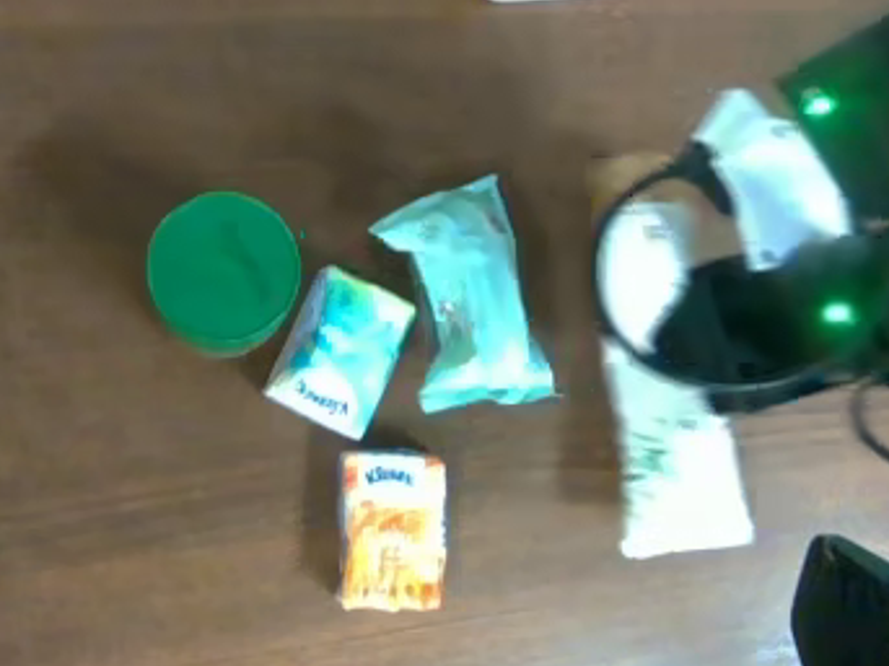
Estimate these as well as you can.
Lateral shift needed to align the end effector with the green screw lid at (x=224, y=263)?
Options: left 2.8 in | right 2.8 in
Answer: left 2.8 in
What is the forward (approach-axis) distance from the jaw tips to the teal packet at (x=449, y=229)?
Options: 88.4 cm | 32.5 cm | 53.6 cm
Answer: 32.5 cm
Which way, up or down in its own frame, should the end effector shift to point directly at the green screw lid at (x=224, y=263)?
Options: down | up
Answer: down
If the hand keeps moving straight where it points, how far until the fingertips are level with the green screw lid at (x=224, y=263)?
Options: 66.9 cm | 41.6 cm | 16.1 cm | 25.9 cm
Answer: 25.9 cm
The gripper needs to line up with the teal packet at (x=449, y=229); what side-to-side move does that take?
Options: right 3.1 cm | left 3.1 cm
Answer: right 3.1 cm
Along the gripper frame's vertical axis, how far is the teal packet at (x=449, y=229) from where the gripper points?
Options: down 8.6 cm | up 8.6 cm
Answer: down 8.6 cm
